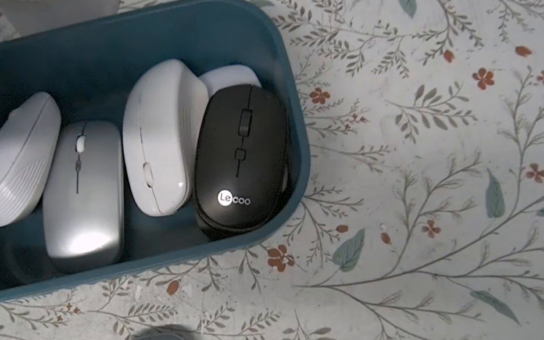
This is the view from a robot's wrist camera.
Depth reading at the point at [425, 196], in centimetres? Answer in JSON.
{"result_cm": 29.2}

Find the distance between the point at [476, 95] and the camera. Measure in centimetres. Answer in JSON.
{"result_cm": 32.1}

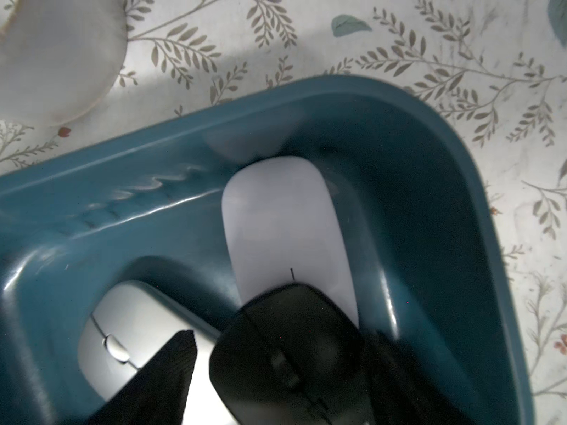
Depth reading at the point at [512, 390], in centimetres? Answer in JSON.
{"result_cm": 8.3}

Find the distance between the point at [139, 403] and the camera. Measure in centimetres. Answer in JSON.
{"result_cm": 6.2}

